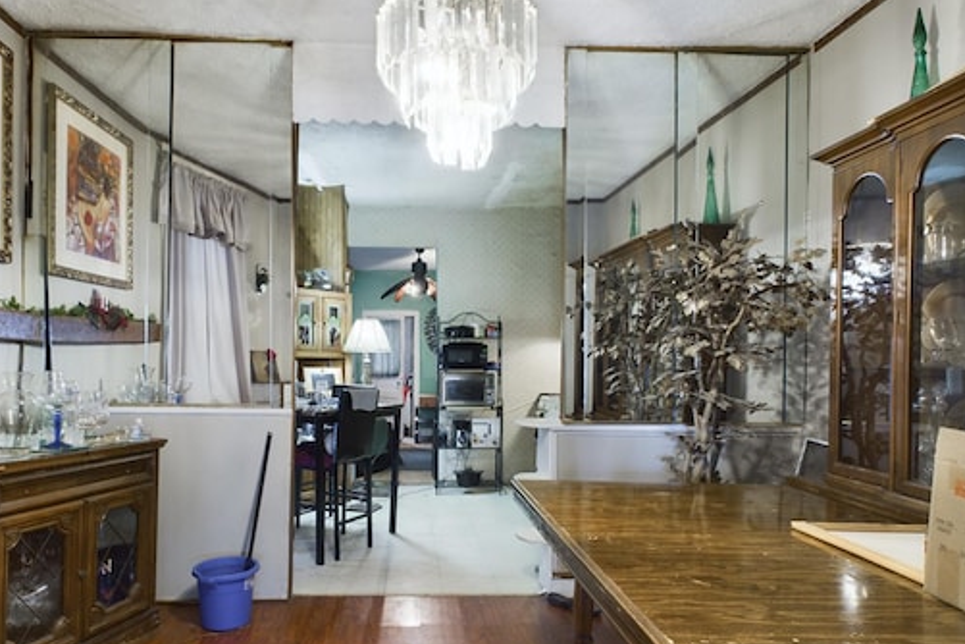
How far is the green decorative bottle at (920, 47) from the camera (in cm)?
219.1
